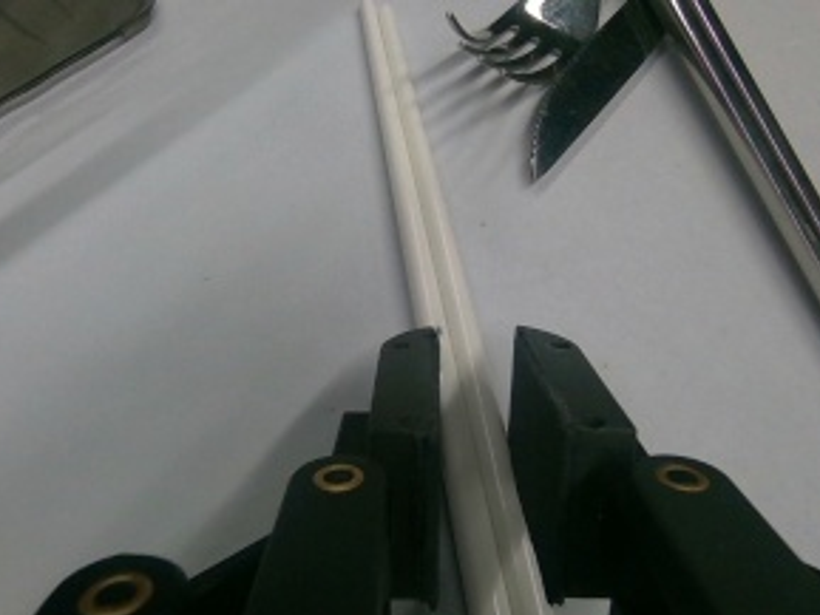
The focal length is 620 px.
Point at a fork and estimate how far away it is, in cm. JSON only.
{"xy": [532, 41], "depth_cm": 16.0}
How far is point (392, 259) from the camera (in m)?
0.130
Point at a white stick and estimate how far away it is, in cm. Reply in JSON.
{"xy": [489, 607], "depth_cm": 8.5}
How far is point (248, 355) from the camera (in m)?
0.117
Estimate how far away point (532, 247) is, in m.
0.135
